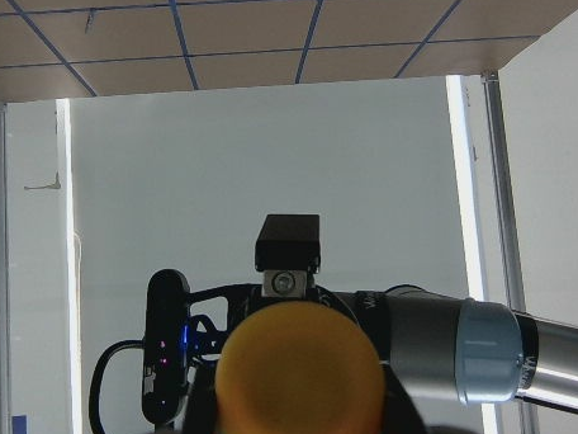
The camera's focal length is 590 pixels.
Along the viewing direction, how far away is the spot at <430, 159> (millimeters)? around 2342 millimeters
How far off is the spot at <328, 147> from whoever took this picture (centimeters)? around 233.4 centimeters
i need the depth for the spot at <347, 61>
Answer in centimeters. around 126.9 centimeters
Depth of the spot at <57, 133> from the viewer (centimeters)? around 229.5 centimeters
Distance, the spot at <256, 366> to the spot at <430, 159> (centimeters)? around 228.5 centimeters
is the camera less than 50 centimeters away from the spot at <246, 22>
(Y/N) N
